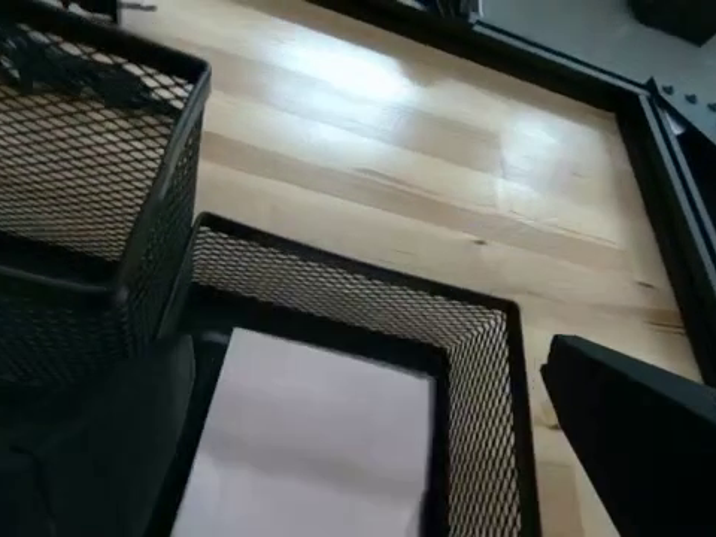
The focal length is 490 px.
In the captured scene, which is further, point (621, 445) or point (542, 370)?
point (542, 370)

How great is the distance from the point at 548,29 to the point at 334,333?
2.40 metres

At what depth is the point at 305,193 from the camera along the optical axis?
225 mm

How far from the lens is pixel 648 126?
0.34 meters

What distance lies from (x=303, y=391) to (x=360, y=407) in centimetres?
2.2

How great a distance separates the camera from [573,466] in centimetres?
20.7

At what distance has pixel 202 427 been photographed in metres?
0.16

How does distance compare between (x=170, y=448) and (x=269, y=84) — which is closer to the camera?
(x=170, y=448)

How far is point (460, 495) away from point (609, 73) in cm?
32.8

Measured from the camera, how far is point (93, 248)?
0.17 m

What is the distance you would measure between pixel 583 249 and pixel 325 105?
0.542ft

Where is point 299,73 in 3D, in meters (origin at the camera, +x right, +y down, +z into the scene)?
(-0.033, -0.107, 0.267)

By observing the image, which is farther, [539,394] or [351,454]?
[539,394]

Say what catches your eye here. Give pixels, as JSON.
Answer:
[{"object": "organizer", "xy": [334, 299]}]

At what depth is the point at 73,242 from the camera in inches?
6.73

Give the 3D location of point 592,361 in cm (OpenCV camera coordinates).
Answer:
(4.3, 1.7, 9.2)

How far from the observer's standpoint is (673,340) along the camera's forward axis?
0.27 metres

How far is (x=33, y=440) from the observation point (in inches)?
2.33
